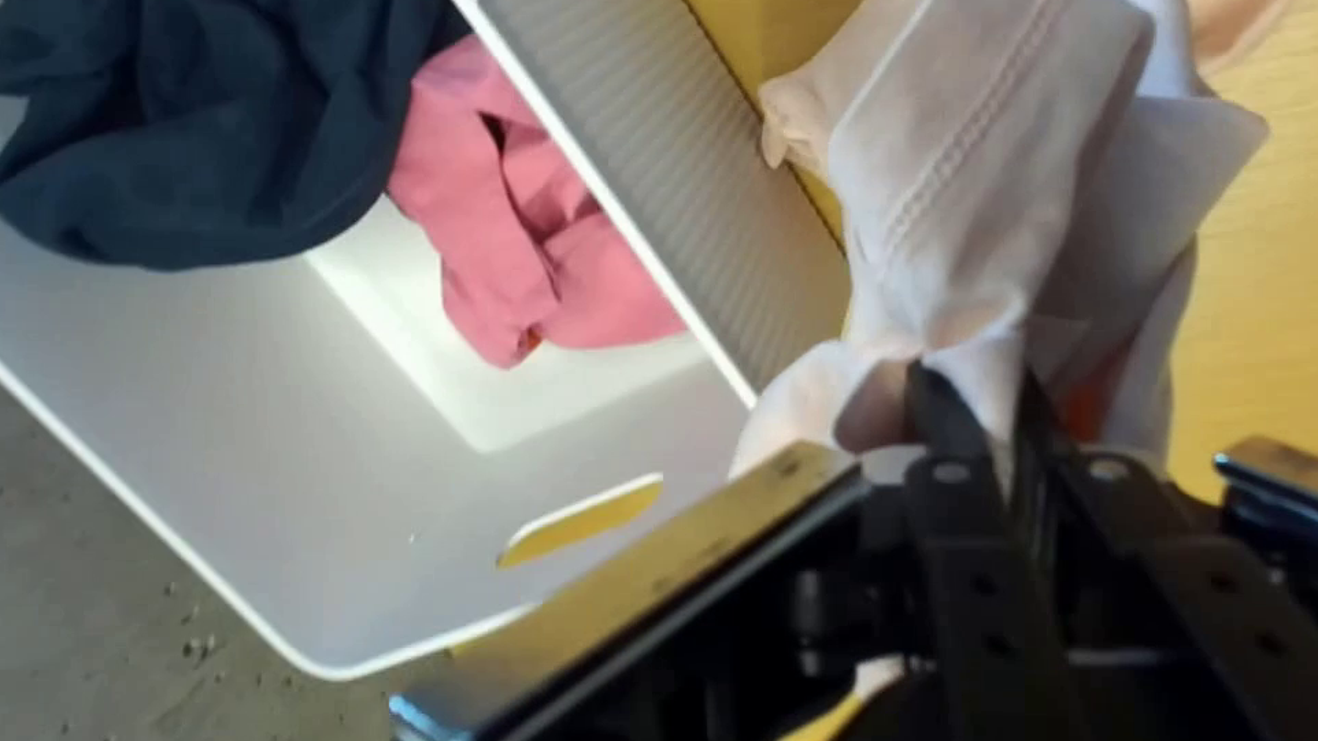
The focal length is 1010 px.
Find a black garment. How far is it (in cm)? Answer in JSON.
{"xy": [215, 43], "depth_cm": 40.6}
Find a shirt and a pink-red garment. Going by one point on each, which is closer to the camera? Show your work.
Shirt: pixel (985, 139), depth ≈ 15.5 cm
Pink-red garment: pixel (530, 221), depth ≈ 43.3 cm
Depths: 15.5 < 43.3
Closer to the camera: shirt
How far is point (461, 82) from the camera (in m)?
0.397
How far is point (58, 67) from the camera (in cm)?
40.1
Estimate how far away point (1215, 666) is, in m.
0.087
